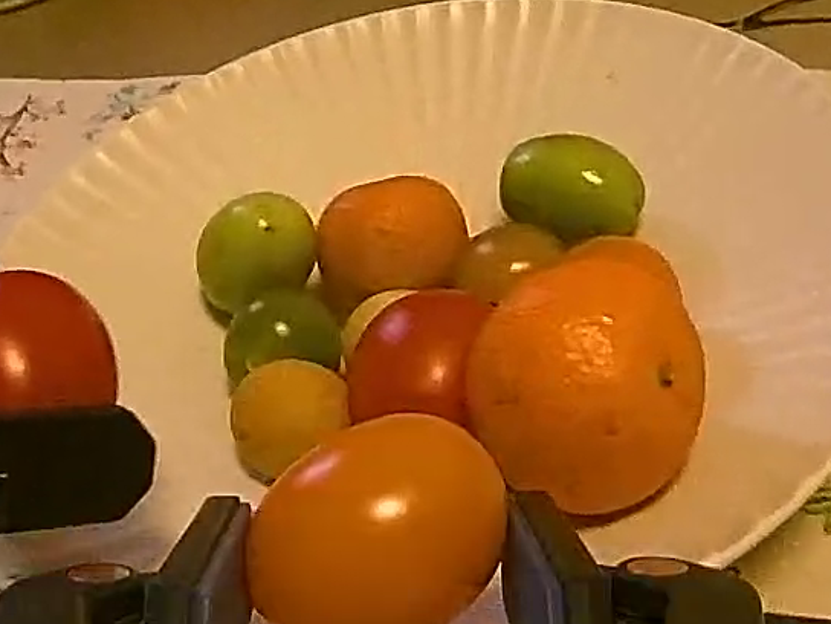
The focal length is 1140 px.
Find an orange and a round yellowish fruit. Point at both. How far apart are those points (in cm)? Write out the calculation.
Orange: at (591, 361), depth ≈ 17.8 cm
Round yellowish fruit: at (286, 403), depth ≈ 21.9 cm
Gap in the image plane ≈ 5.3 cm
Depth gap = 21.9 - 17.8 = 4.1 cm
Total distance = √(gap in the image plane² + depth gap²) = √(5.3² + 4.1²) = 6.7 cm
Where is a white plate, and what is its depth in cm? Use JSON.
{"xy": [778, 216], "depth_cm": 23.7}
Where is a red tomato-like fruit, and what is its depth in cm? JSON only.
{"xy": [14, 340], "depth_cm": 17.2}
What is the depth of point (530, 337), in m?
0.184
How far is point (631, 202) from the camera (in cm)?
25.0
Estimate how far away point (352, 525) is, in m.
0.135
